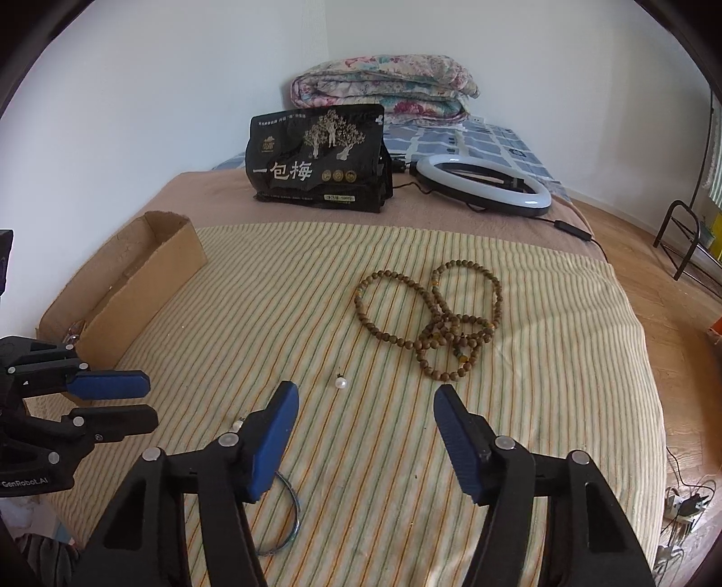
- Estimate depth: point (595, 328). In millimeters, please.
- That's 208 mm.
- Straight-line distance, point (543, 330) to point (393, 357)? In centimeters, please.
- About 14.3 cm.
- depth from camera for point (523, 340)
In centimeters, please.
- I'd say 21.1 cm.
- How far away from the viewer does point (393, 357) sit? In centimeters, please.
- That's 21.0 cm.
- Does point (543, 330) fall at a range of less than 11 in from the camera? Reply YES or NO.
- YES
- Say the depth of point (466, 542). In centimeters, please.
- Roughly 11.7 cm from the viewpoint.
